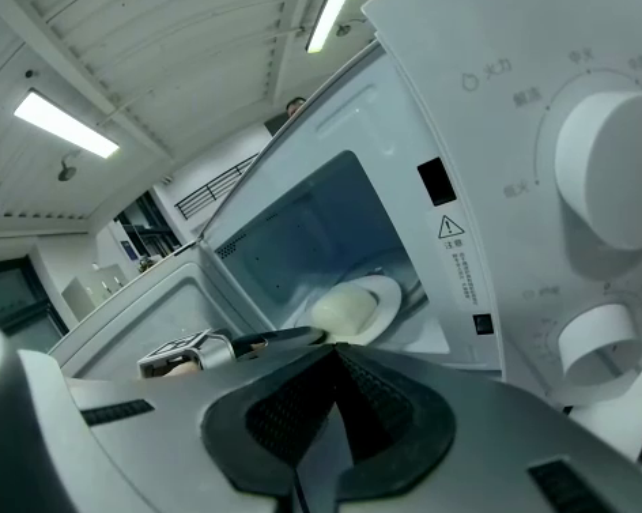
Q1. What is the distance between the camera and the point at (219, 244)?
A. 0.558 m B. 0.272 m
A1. B

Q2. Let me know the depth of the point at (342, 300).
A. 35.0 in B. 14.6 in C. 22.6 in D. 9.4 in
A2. D

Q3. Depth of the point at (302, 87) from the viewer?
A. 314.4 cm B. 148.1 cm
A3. A

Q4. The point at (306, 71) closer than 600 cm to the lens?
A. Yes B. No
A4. A

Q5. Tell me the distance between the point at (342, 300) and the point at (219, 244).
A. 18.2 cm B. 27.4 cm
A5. A

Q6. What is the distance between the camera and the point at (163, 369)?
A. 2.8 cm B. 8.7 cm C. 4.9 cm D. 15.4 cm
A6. D

